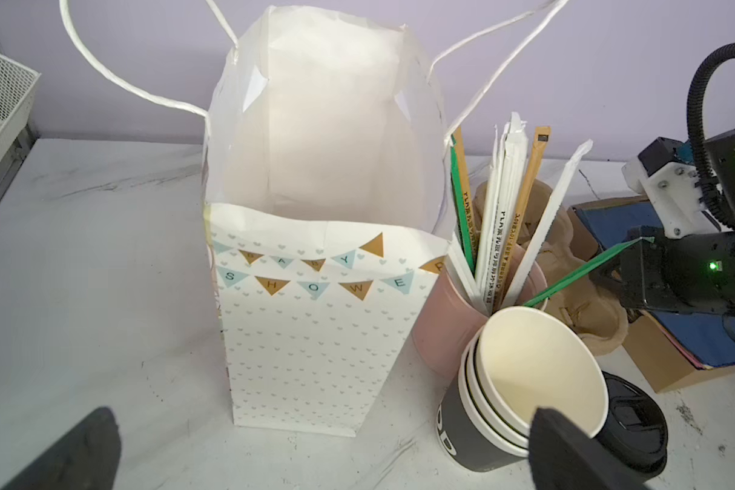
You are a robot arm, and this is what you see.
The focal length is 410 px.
fingertips to the white paper gift bag near (312, 332) along approach axis: 0.122 m
the white paper gift bag near (312, 332) left/right from fingers: left by 0.011 m
